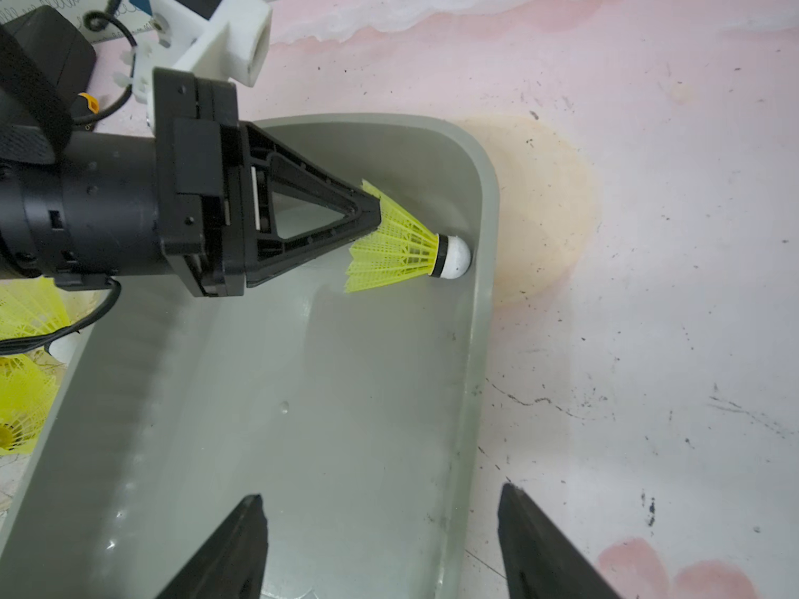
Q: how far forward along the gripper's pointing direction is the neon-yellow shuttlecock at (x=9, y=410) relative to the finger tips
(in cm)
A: 15.6
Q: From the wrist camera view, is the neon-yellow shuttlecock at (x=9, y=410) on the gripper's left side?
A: Yes
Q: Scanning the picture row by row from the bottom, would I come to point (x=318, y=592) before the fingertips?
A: Yes
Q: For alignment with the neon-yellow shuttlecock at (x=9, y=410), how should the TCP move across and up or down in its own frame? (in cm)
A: left by 30.0, down by 10.7
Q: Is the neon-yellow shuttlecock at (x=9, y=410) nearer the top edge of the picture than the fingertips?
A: Yes
